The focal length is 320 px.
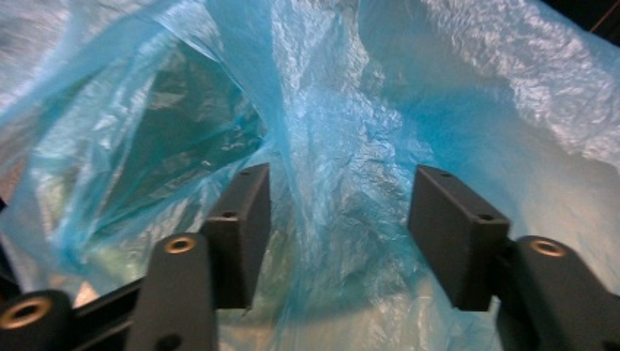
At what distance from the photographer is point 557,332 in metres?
0.050

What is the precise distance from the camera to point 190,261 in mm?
60

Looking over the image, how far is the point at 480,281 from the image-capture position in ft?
0.250
